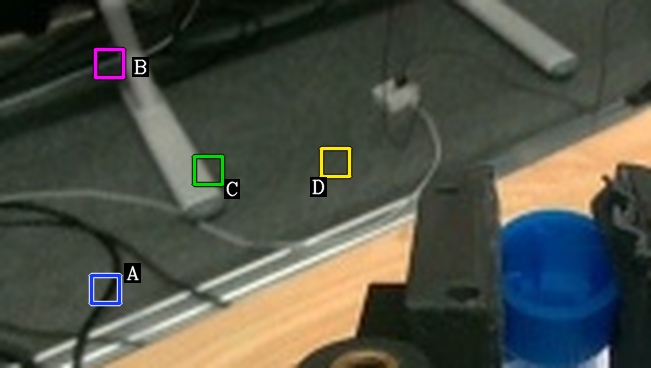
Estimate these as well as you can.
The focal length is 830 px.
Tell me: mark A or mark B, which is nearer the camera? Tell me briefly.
Closer: mark A
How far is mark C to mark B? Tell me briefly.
Just about 0.48 m.
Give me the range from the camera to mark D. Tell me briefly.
Close to 1.52 m.
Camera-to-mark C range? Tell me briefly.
About 1.57 m.
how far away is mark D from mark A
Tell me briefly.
It comes to 0.44 m.
